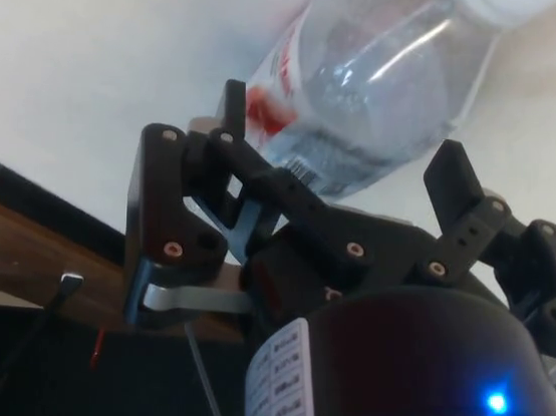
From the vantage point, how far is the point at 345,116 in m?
0.207

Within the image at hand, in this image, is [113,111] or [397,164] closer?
[397,164]

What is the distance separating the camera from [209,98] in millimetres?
318

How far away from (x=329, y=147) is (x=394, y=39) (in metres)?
0.048

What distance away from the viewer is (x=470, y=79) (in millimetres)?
194

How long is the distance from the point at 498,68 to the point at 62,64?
20.9 cm

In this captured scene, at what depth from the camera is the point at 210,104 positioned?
0.323 m

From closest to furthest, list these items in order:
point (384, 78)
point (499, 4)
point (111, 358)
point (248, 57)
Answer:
point (499, 4) < point (384, 78) < point (248, 57) < point (111, 358)

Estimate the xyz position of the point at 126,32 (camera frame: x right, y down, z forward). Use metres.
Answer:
(-0.069, -0.080, 0.277)

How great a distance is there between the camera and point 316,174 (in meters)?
0.239

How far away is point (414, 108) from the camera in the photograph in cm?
20.0

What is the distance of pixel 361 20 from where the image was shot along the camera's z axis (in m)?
0.193

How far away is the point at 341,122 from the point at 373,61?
2.4 centimetres

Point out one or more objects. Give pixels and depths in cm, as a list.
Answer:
- bottle (386, 75): 19.4 cm
- red-and-white label (281, 86): 21.9 cm

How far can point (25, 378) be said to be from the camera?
1.359m

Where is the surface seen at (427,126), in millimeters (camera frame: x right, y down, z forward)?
(50, -27, 205)

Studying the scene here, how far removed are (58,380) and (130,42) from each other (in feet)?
3.956

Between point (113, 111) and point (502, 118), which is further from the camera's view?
point (113, 111)
